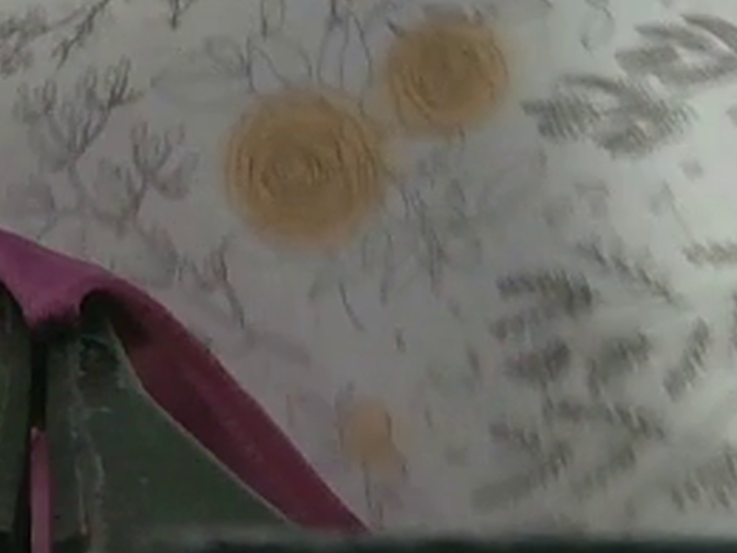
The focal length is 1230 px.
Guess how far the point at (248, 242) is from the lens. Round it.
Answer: 0.31 meters
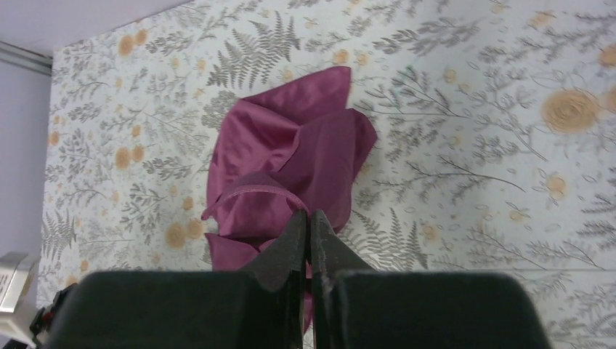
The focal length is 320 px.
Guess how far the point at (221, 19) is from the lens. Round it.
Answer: 0.46 meters
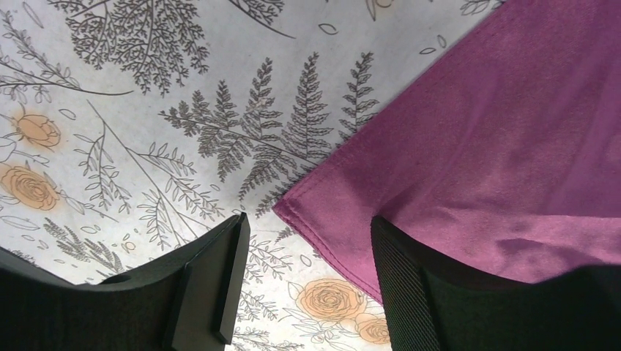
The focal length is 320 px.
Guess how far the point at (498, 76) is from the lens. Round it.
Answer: 0.11 meters
